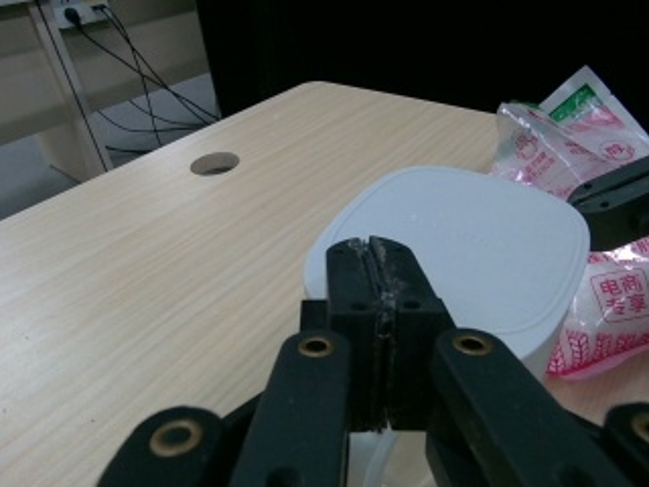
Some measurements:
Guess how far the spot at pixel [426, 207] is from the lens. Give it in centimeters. Its depth is about 14.2 cm.
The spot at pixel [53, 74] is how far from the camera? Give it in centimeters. The depth is 141.8 cm.
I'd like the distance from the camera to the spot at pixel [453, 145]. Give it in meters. Looks like 0.440 m.
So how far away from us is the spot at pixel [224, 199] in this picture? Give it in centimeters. 38.4 cm or so.
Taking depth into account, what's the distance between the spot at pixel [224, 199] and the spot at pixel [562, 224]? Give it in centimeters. 30.1 cm or so.
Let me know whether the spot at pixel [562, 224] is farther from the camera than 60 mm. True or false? true
